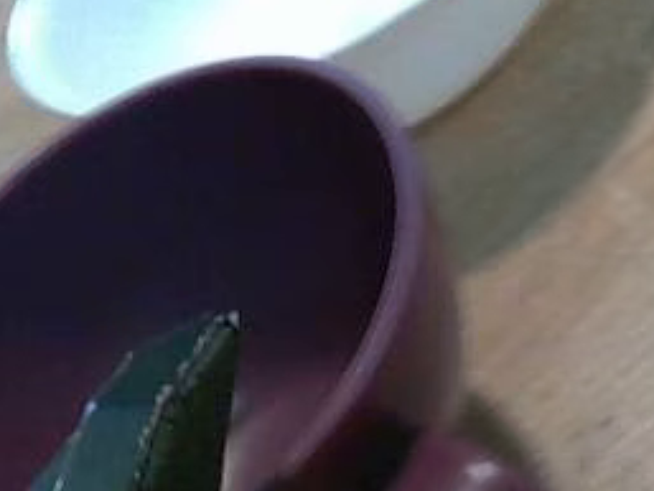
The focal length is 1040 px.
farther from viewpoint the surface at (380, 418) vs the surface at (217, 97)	The surface at (217, 97)
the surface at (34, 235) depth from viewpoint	20 cm
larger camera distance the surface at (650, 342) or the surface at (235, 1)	The surface at (235, 1)
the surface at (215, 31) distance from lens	30 cm
